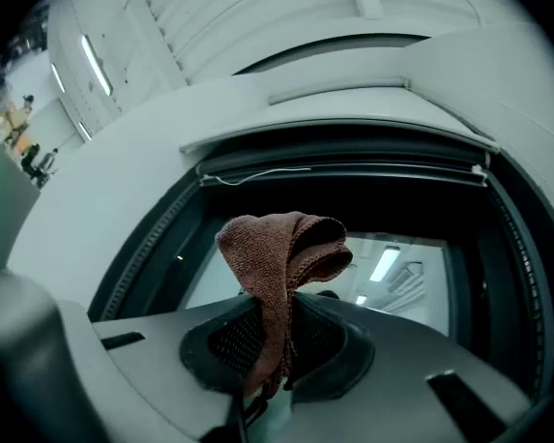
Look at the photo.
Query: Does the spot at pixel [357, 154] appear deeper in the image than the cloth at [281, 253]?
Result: Yes.
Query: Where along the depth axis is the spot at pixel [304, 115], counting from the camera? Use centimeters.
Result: Estimated at 21.5 centimeters.
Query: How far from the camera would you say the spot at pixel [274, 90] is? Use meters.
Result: It's 0.722 meters away.
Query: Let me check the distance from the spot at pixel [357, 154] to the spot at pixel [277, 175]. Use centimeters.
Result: 14.9 centimeters
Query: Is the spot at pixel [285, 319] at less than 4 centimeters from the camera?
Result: No.
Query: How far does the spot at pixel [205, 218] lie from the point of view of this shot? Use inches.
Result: Its depth is about 17.3 inches.
